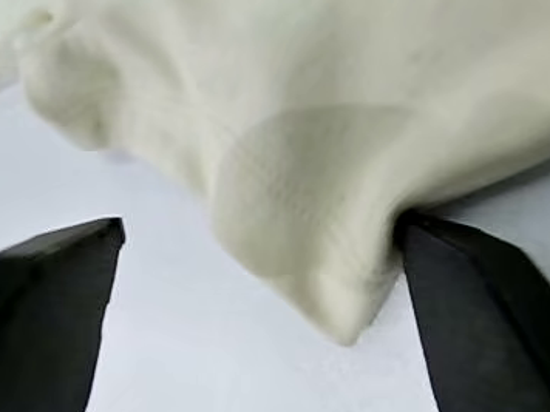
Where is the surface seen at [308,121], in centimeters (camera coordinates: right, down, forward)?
(0.7, -1.7, 9.4)

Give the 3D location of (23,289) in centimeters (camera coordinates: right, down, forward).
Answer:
(-3.4, 1.1, 6.5)

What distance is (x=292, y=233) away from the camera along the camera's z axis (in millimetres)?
99

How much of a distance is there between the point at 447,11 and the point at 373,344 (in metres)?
0.068

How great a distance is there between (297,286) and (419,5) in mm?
59

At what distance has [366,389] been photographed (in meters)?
0.110

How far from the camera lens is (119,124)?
13.0cm

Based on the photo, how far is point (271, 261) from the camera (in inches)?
3.98

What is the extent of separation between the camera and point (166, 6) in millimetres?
124

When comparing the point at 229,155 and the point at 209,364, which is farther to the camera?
the point at 209,364

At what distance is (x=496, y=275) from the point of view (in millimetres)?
63

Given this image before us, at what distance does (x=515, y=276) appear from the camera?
0.063 meters

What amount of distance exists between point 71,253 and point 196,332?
0.075m

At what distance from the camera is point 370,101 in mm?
89

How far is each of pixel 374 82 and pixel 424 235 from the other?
0.103 ft

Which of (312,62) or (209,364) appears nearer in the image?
(312,62)

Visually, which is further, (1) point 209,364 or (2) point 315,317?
(1) point 209,364

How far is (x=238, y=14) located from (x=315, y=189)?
4.5 centimetres

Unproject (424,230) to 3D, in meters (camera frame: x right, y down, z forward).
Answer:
(0.025, 0.004, 0.077)

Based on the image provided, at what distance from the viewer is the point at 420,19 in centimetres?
8.0
